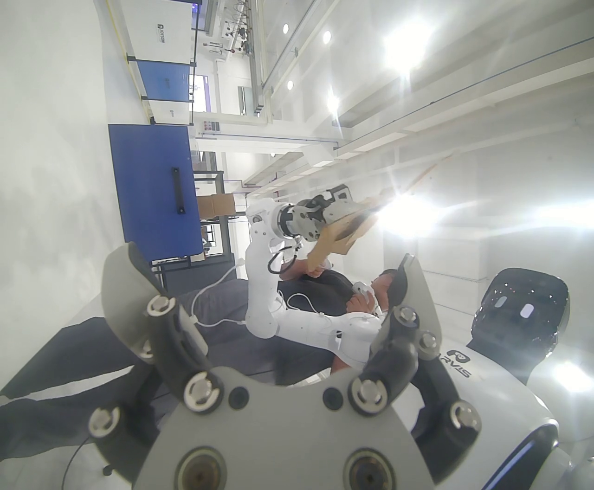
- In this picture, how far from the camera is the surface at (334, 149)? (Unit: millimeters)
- Approximately 6542 mm.
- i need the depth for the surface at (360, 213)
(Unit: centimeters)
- Approximately 31.1 cm.
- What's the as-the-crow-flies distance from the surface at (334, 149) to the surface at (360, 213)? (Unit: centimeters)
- Approximately 694.3 cm.
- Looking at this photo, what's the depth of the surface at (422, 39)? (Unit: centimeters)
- Approximately 344.4 cm.
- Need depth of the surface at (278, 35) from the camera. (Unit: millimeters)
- Approximately 5035 mm.
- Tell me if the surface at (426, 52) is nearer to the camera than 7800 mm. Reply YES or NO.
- YES.
